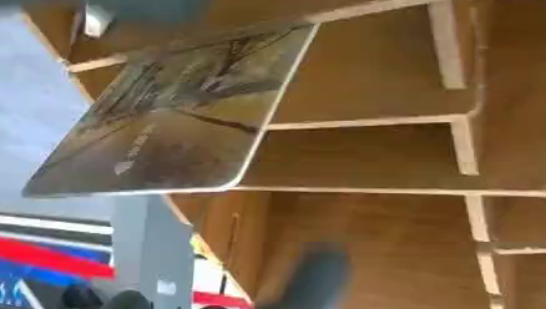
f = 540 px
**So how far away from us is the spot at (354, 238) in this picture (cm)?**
roughly 22.4 cm

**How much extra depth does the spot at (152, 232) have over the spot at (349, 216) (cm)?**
roughly 104.9 cm

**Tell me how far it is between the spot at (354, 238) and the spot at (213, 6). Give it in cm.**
roughly 13.0 cm

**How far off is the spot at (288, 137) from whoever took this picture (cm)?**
roughly 16.7 cm

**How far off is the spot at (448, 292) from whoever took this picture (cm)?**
roughly 20.0 cm

